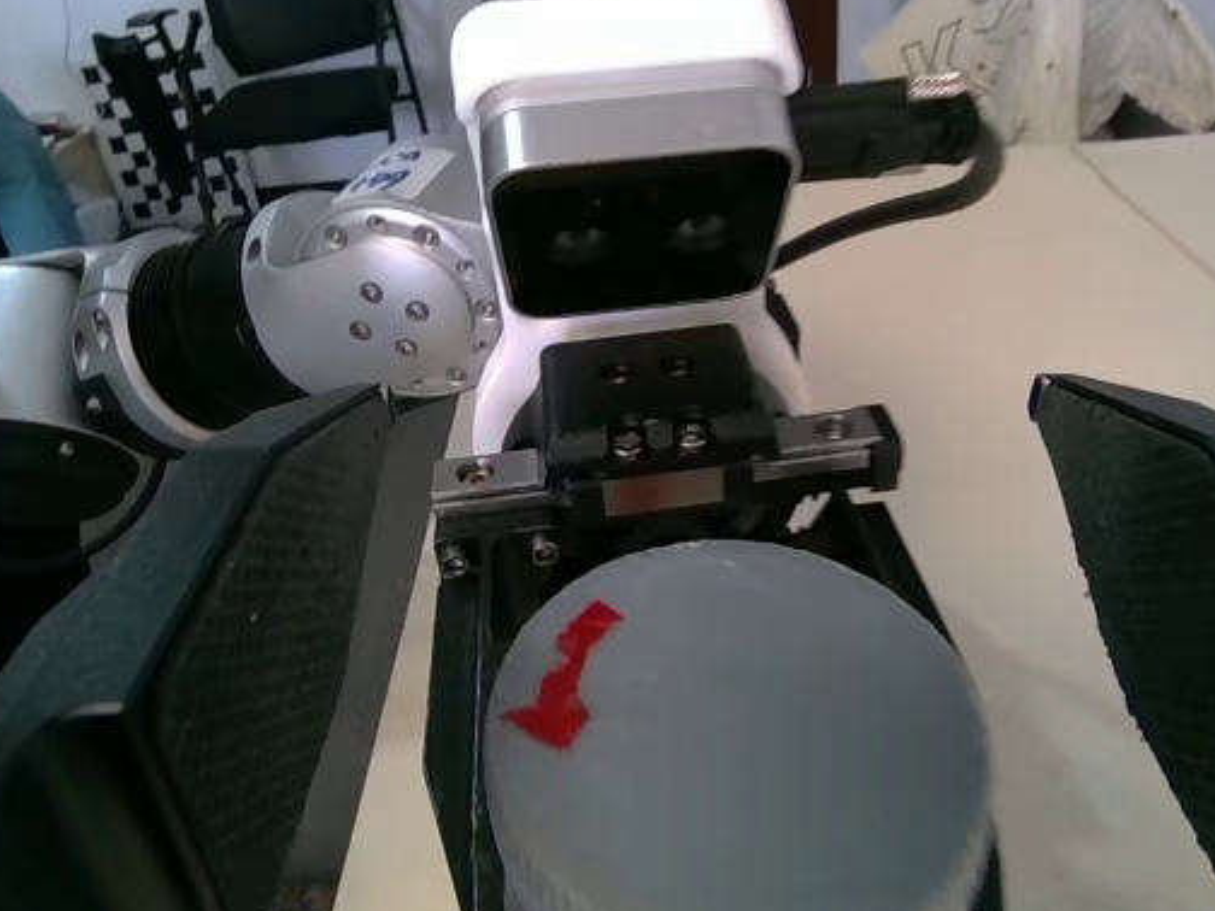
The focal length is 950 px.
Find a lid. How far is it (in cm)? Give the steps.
Position in the image: (731, 733)
Opposite edges: (485, 733), (984, 733)
Apparent span = 984 - 485 = 499 px
Real span ≈ 4.6 cm
Depth = focal length · real span / apparent span = 950 · 4.6 / 499 = 8.8 cm
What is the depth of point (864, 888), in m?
0.073
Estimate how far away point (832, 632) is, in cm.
9.5
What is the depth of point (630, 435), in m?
0.145
